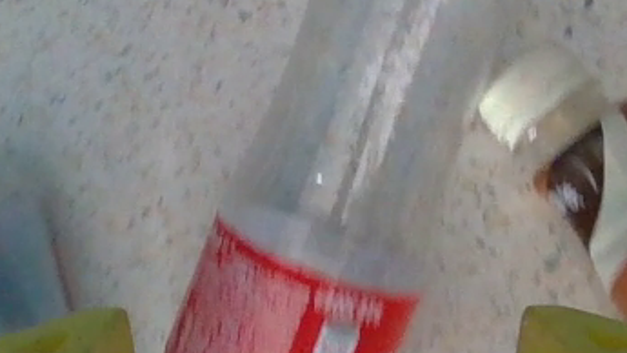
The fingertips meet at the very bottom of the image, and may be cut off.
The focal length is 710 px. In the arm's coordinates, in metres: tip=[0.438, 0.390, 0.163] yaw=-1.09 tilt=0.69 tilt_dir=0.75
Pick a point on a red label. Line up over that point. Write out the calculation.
Red label: at (297, 339)
Spot straight below the gripper: (404, 283)
Gap right in the picture ≈ -0.026 m
Gap up in the picture ≈ -0.013 m
Picture right, in the arm's axes = (cos(yaw), sin(yaw)) = (cos(-1.09), sin(-1.09)) = (0.462, -0.887)
Picture up, in the arm's axes = (-sin(yaw), cos(yaw)) = (0.887, 0.462)
Move = gap right × picture right + gap up × picture up = -0.026 × (0.462, -0.887) + (-0.013) × (0.887, 0.462) = (-0.024, 0.017) m
Goal = tip + move = (0.438, 0.390) + (-0.024, 0.017) = (0.414, 0.407) m
Distance to move = √((-0.024)² + 0.017²) = 0.029 m
Lined up already (within 0.02 m)? 0.029 ≥ 0.02, so no
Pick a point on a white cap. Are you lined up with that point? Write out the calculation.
White cap: at (544, 100)
Spot straight below the gripper: (404, 283)
Gap right in the picture ≈ 0.039 m
Gap up in the picture ≈ 0.049 m
Picture right, in the arm's axes = (cos(yaw), sin(yaw)) = (cos(-1.09), sin(-1.09)) = (0.462, -0.887)
Picture up, in the arm's axes = (-sin(yaw), cos(yaw)) = (0.887, 0.462)
Move = gap right × picture right + gap up × picture up = 0.039 × (0.462, -0.887) + 0.049 × (0.887, 0.462) = (0.061, -0.012) m
Goal = tip + move = (0.438, 0.390) + (0.061, -0.012) = (0.499, 0.378) m
Distance to move = √(0.061² + (-0.012)²) = 0.062 m
Lined up (within 0.02 m)? 0.062 ≥ 0.02, so no
